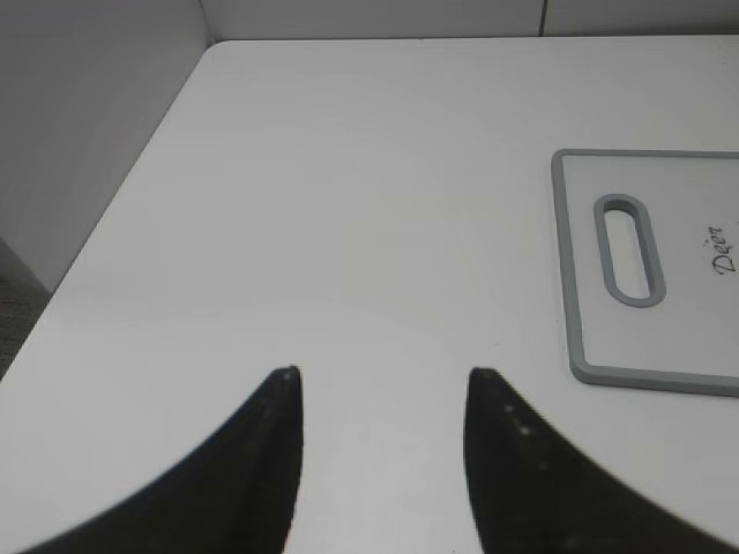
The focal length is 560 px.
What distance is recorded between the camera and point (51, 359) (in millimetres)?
405

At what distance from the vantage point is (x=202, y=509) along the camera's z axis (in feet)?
0.228

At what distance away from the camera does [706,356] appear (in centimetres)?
36.0

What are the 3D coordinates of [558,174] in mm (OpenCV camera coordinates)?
(156, -71, 479)

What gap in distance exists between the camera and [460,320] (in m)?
0.399

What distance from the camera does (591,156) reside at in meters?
0.491

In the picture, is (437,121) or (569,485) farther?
(437,121)

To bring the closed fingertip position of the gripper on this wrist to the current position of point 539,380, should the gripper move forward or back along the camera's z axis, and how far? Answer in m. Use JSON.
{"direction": "forward", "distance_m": 0.244}

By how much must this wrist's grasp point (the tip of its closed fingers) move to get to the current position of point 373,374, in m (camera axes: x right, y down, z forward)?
(-0.001, 0.044, 0.256)

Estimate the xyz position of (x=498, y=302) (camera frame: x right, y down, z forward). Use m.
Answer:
(0.090, 0.031, 0.406)

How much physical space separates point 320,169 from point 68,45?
22.1cm

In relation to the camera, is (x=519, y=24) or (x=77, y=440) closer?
(x=77, y=440)

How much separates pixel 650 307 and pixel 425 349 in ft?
0.508

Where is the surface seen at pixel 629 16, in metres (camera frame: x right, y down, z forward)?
(0.276, -0.261, 0.614)

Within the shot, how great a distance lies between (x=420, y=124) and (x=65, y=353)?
1.186 ft

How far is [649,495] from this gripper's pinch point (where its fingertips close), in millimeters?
264

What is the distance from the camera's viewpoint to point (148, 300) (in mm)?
434

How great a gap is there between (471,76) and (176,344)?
0.400 m

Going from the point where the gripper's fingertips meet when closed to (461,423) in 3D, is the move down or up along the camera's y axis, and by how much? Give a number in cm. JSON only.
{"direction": "down", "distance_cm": 6.8}

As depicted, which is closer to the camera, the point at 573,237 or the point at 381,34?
the point at 573,237

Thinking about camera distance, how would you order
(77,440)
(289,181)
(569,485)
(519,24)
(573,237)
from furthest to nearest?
(519,24)
(289,181)
(573,237)
(77,440)
(569,485)

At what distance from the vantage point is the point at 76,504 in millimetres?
336

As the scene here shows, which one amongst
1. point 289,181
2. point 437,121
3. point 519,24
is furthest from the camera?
point 519,24

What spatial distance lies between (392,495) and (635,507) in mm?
276

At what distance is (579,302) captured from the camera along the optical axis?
39.4 cm

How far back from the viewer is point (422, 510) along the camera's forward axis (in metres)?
0.318

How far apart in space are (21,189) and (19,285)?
0.073m
